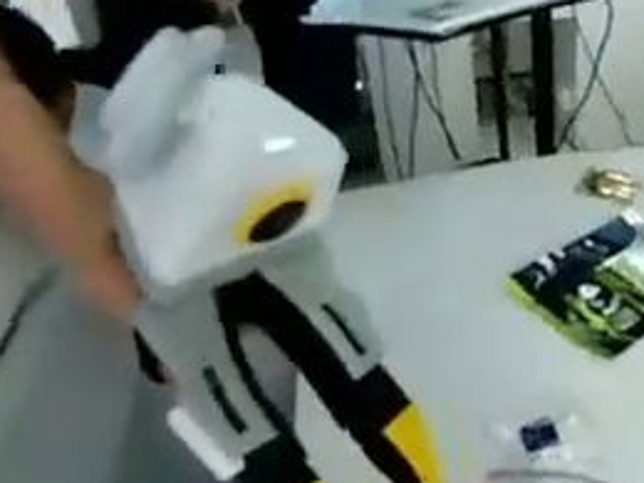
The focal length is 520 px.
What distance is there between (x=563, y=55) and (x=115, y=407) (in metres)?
2.083

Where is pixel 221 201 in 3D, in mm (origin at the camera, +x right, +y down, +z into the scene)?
(-30, -12, 152)

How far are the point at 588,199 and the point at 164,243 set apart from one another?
0.426 metres

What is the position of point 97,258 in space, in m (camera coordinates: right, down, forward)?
(-0.094, 0.004, 0.199)

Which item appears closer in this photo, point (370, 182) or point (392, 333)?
point (392, 333)

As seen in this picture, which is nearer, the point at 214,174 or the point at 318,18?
the point at 214,174

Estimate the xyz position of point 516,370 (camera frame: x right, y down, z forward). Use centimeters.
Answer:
(12.6, 8.5, 31.6)

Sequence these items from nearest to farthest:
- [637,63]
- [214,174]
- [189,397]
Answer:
[214,174] → [189,397] → [637,63]

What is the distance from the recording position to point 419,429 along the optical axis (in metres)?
0.201

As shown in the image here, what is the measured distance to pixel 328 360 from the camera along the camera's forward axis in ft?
0.699

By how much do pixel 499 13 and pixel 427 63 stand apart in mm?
1393

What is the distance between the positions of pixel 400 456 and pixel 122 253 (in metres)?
0.138

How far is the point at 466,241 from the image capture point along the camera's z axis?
44.7cm

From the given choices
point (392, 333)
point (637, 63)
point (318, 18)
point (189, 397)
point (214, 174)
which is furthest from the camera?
point (637, 63)

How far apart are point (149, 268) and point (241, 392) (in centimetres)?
5.5

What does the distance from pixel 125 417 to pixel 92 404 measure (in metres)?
0.024

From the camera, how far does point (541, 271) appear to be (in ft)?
1.256

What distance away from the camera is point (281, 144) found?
15.8cm

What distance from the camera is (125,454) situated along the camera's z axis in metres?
0.276

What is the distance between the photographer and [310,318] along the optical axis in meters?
0.213

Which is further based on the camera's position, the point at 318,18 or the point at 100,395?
the point at 318,18

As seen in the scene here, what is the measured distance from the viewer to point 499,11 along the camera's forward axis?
47.4 centimetres

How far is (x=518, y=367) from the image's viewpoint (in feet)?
1.038
